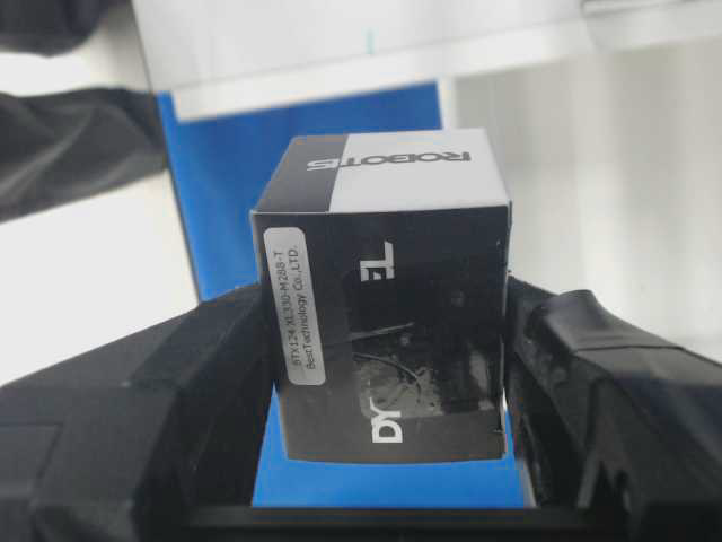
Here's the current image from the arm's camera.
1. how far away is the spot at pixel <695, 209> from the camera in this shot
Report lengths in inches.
15.9
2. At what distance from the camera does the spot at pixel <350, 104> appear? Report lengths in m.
0.435
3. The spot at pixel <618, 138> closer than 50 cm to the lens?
Yep.
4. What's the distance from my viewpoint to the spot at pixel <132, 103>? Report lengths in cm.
105.1
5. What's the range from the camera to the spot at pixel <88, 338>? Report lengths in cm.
126.1
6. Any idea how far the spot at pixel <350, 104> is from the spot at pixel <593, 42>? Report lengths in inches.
6.2
